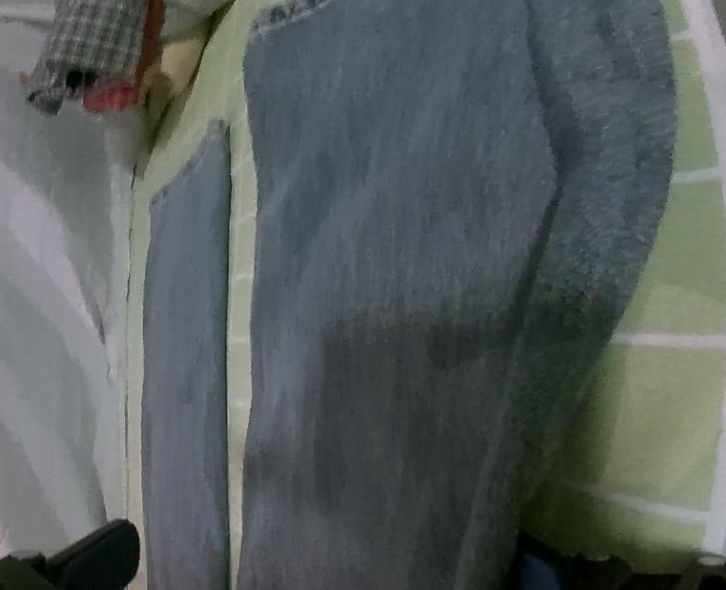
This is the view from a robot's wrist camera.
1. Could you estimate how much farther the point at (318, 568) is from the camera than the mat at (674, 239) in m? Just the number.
0.094
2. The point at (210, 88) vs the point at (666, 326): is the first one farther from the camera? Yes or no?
yes
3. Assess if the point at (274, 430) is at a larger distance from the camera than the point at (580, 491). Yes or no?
yes
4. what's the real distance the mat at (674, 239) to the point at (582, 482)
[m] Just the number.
0.064
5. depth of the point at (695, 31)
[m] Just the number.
0.101
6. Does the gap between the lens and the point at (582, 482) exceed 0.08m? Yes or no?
yes
